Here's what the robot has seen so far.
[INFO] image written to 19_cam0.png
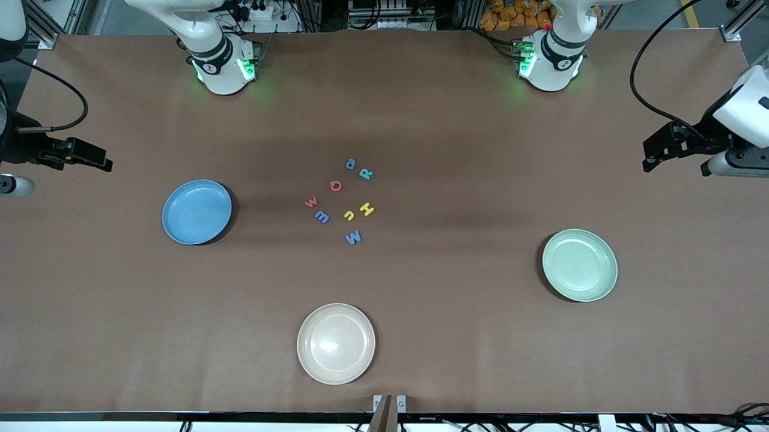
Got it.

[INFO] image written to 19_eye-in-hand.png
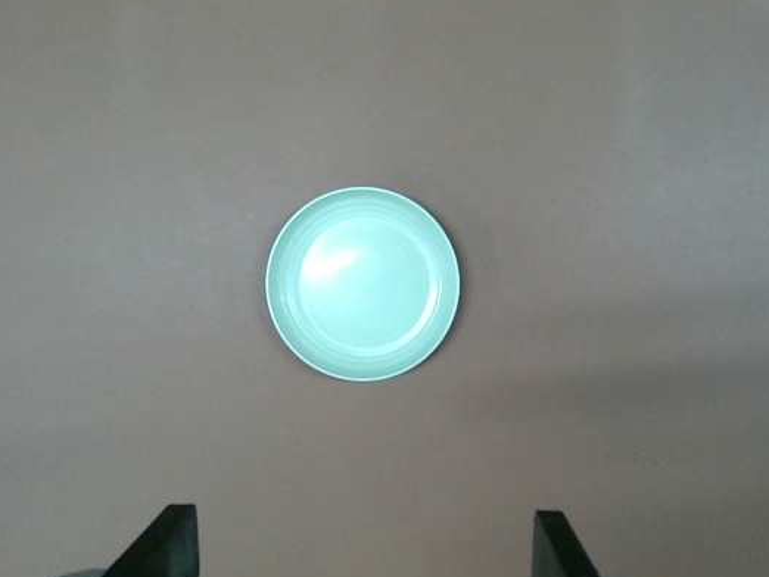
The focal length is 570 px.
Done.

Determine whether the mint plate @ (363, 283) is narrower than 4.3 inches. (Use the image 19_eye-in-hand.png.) No
